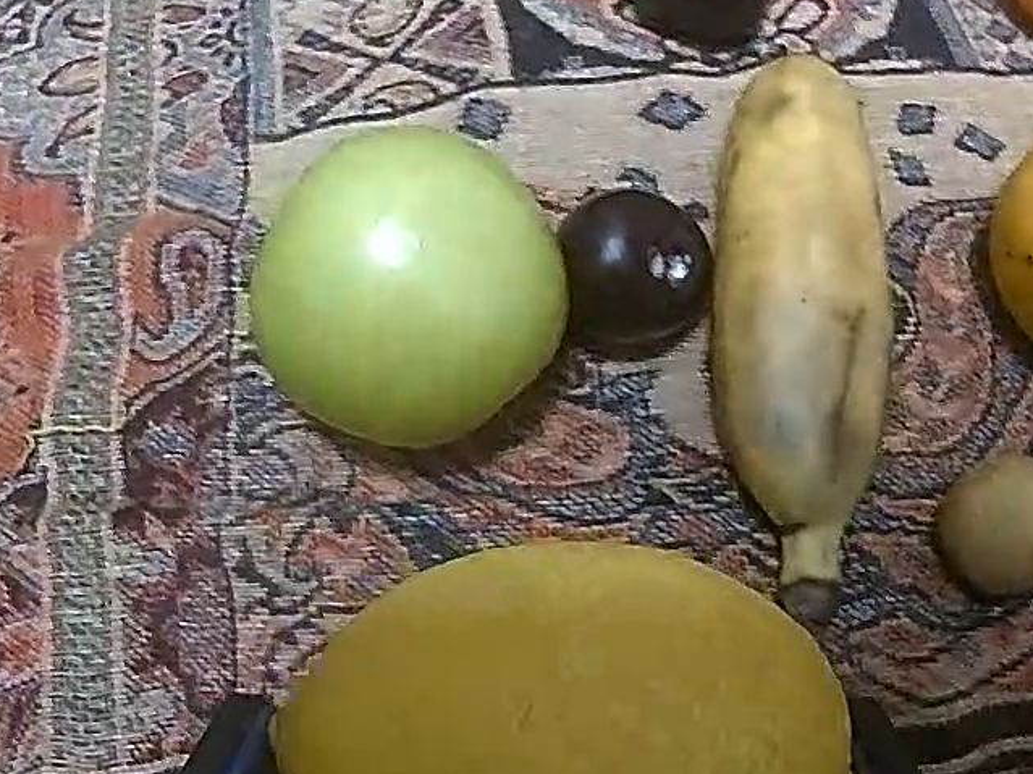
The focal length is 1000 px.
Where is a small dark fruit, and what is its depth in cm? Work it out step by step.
Pixel: (637, 260)
Opposite edges: (635, 189), (635, 354)
Apparent size = 354 - 189 = 165 px
True size ≈ 2.7 cm
Distance from the camera = focal length × true size / apparent size = 1000 × 2.7 / 165 = 16.4 cm
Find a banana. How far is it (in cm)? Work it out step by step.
Pixel: (799, 348)
Opposite edges: (711, 334), (890, 342)
Apparent size = √((890 - 711)² + (342 - 334)²) = 179 px
True size ≈ 2.9 cm
Distance from the camera = focal length × true size / apparent size = 1000 × 2.9 / 179 = 16.2 cm
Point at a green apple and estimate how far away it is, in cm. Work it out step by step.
Pixel: (413, 290)
Opposite edges: (293, 401), (514, 179)
Apparent size = √((514 - 293)² + (401 - 179)²) = 313 px
True size ≈ 4.6 cm
Distance from the camera = focal length × true size / apparent size = 1000 × 4.6 / 313 = 14.7 cm
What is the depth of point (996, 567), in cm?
14.2
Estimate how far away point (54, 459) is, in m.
0.165
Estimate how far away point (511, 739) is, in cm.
8.5
